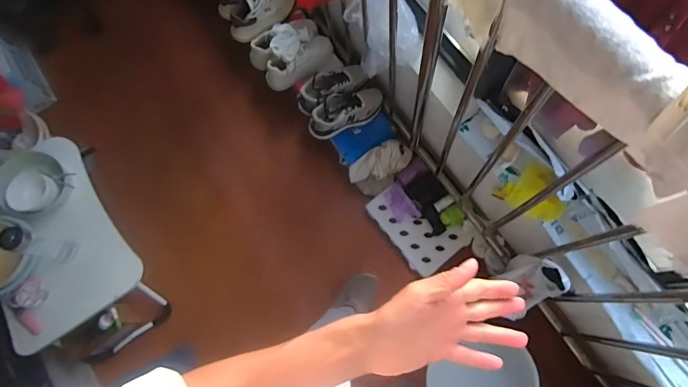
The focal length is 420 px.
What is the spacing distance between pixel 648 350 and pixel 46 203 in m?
1.656

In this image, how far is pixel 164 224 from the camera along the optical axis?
5.898ft

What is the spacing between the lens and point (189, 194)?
1823 millimetres

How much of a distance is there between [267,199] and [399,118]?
0.614 meters

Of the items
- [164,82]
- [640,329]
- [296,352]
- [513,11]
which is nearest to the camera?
[296,352]

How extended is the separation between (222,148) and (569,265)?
1.385 meters

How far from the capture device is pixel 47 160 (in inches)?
53.11

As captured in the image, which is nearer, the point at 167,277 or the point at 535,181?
the point at 535,181

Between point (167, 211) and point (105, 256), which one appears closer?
point (105, 256)

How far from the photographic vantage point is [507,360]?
1.264 meters

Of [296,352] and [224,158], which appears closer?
[296,352]

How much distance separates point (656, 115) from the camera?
44.3 centimetres

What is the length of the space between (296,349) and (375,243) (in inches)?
43.46

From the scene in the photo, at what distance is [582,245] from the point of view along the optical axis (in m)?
0.818

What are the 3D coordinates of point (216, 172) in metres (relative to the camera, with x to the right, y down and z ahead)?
(-0.516, -0.091, 1.808)

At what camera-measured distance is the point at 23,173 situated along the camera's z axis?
4.367 ft

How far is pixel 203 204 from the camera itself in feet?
5.875

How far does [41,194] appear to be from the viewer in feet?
4.321

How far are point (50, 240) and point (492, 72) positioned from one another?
134.2 cm

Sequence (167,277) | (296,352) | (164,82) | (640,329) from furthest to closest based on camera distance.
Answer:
(164,82)
(167,277)
(640,329)
(296,352)

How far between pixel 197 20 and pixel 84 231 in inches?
41.87

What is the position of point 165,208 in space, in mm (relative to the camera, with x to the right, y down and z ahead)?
(-724, 57, 1831)

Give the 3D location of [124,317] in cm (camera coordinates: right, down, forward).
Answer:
(-65.7, 37.3, 137.8)
